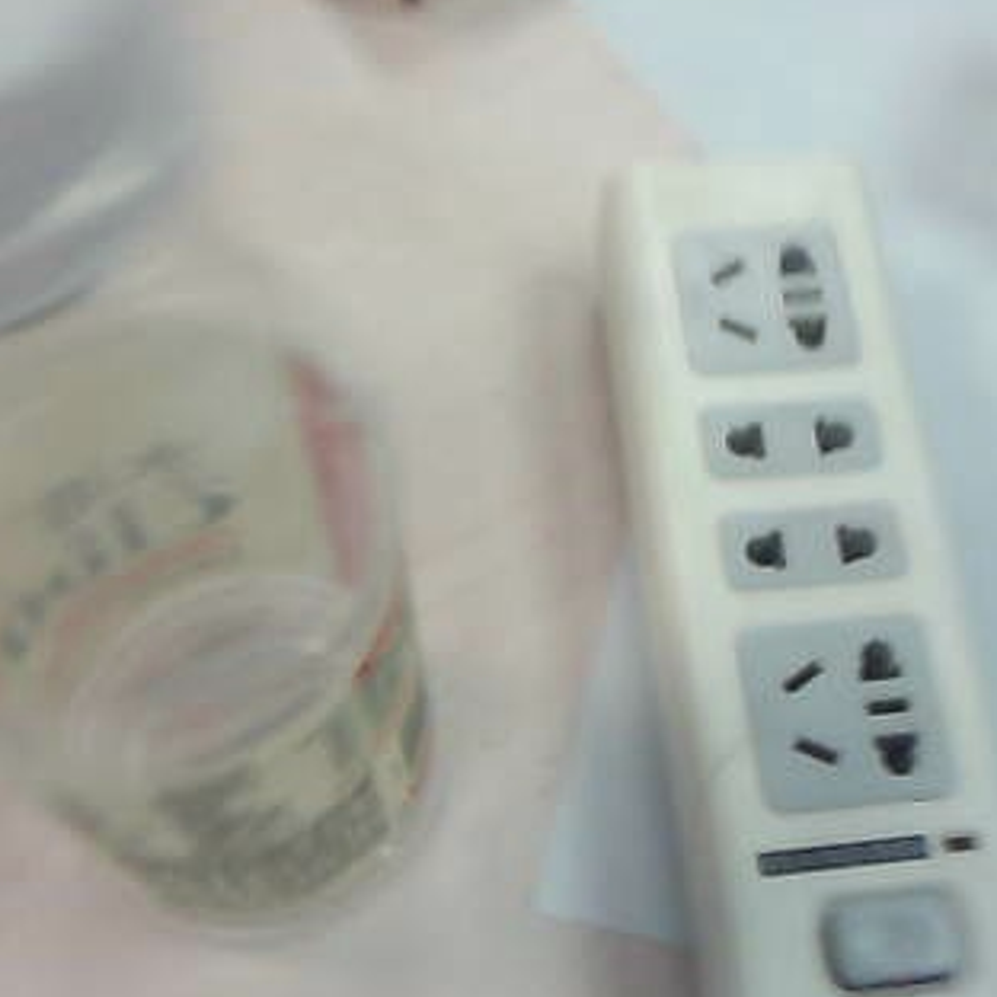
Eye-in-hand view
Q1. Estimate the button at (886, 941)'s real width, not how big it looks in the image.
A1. 1.5cm

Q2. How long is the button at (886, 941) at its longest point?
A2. Approximately 2.2cm.

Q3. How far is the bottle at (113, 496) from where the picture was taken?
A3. The depth is 13.4cm.

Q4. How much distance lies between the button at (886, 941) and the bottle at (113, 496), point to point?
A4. Roughly 15.1cm.

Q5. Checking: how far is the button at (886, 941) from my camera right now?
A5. Around 23.7cm.

